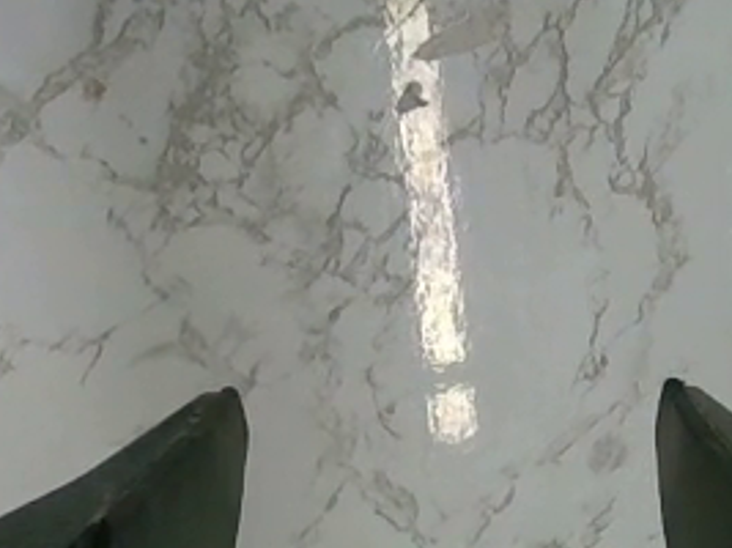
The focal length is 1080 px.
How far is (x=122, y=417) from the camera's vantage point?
0.904 ft

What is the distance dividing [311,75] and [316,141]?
0.02 metres

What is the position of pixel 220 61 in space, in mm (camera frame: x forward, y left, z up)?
(251, 33, 49)

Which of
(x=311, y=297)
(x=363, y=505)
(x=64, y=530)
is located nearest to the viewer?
(x=64, y=530)

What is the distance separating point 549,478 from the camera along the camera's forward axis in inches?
12.40

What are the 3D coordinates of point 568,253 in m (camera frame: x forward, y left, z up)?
(0.290, -0.056, 0.006)

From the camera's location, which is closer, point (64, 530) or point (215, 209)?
point (64, 530)

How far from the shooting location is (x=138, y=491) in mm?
105

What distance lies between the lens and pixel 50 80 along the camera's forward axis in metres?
0.24

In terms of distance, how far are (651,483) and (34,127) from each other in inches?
8.06

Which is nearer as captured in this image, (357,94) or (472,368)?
(357,94)

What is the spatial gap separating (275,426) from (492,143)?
9.3 centimetres

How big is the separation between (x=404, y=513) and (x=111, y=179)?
0.12 metres

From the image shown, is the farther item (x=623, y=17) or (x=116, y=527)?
(x=623, y=17)

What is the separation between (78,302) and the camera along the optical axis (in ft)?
0.86

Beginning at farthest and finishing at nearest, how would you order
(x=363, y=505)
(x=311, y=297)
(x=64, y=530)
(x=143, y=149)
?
(x=363, y=505) → (x=311, y=297) → (x=143, y=149) → (x=64, y=530)

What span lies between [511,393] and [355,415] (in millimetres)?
45

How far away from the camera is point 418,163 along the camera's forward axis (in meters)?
0.27

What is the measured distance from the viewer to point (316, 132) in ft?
0.86

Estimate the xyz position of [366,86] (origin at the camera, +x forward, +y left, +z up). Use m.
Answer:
(0.261, 0.000, 0.045)

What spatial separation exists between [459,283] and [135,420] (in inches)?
3.54

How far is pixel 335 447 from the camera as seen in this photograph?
29.4 centimetres

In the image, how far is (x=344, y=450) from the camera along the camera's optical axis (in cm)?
29.5
